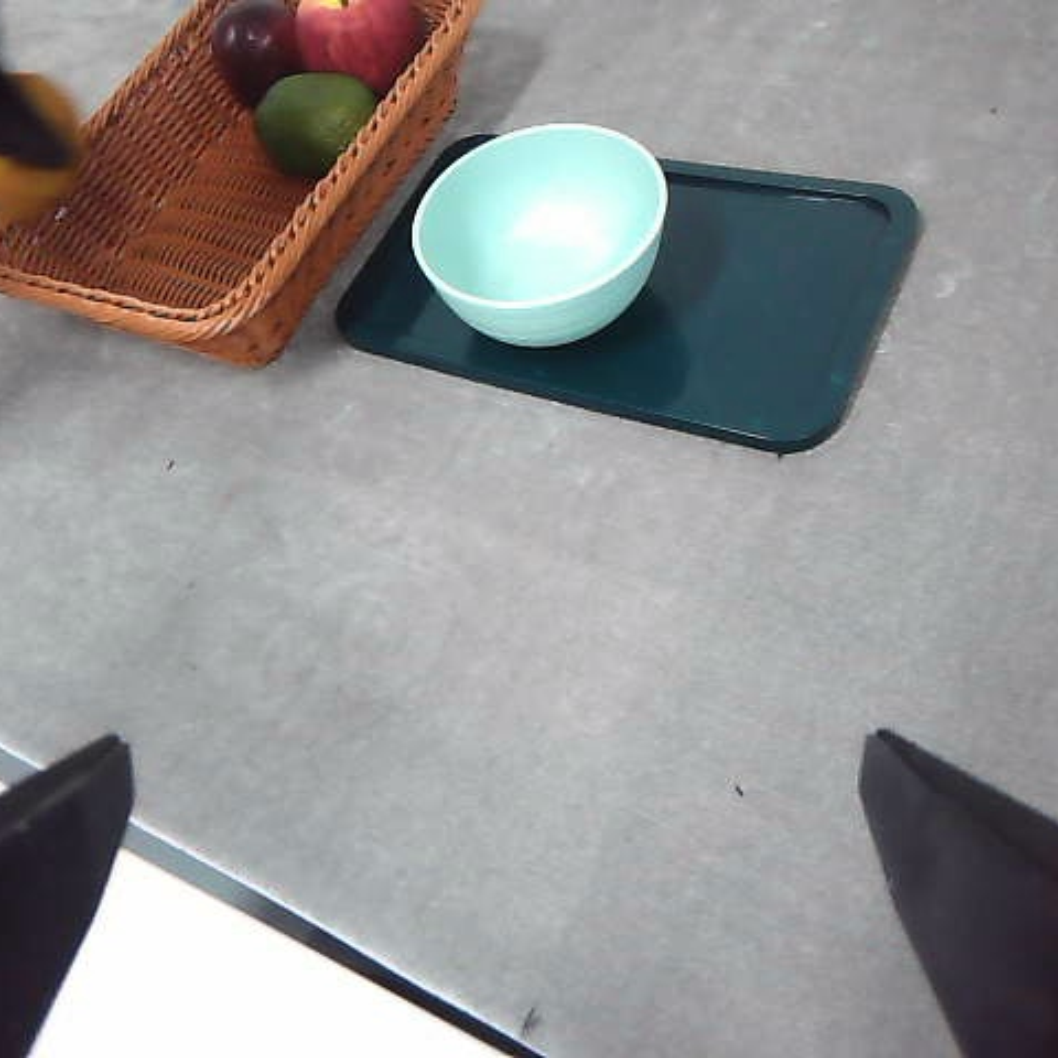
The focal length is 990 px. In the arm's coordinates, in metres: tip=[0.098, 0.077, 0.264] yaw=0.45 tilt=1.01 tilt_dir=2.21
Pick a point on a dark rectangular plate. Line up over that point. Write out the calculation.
Dark rectangular plate: pixel (746, 342)
Where the gripper would land: (704, 1057)
Error right in the picture: about 0.053 m
Error up in the picture: about 0.293 m
Picture right, in the arm's axes = (cos(yaw), sin(yaw)) = (cos(0.45), sin(0.45)) = (0.900, 0.435)
Picture up, in the arm's axes = (-sin(yaw), cos(yaw)) = (-0.435, 0.900)
Move = error right * picture right + error up * picture up = 0.053 * (0.900, 0.435) + 0.293 * (-0.435, 0.900) = (-0.080, 0.287) m
Goal = tip + move = (0.098, 0.077) + (-0.080, 0.287) = (0.018, 0.364) m
Length of the move = sqrt((-0.080)^2 + 0.287^2) = 0.298 m
Already lined up (within 0.02 m)? 0.298 >= 0.02, so no
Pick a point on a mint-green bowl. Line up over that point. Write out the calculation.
Mint-green bowl: pixel (534, 236)
Where the gripper would land: (704, 1057)
Error right in the picture: about -0.043 m
Error up in the picture: about 0.375 m
Picture right, in the arm's axes = (cos(yaw), sin(yaw)) = (cos(0.45), sin(0.45)) = (0.900, 0.435)
Picture up, in the arm's axes = (-sin(yaw), cos(yaw)) = (-0.435, 0.900)
Move = error right * picture right + error up * picture up = -0.043 * (0.900, 0.435) + 0.375 * (-0.435, 0.900) = (-0.202, 0.319) m
Goal = tip + move = (0.098, 0.077) + (-0.202, 0.319) = (-0.104, 0.396) m
Length of the move = sqrt((-0.202)^2 + 0.319^2) = 0.378 m
Already lined up (within 0.02 m)? 0.378 >= 0.02, so no
